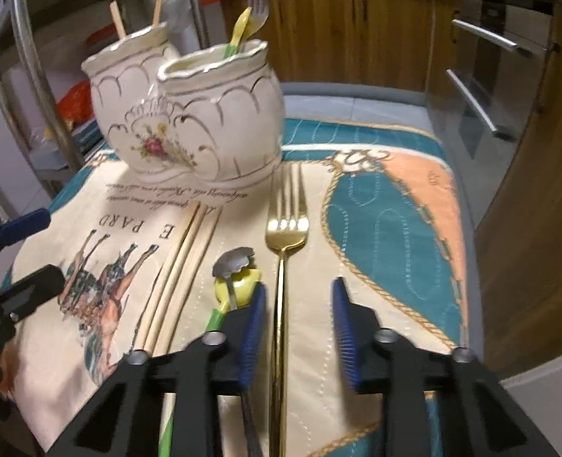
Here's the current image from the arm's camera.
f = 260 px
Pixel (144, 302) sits 14.4 centimetres from the camera.
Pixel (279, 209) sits 17.8 centimetres from the camera.
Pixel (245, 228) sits 17.3 centimetres from the camera.
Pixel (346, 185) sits 18.3 centimetres from the camera.
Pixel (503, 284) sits 38.2 centimetres from the camera.
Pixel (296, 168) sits 20.4 centimetres from the camera.
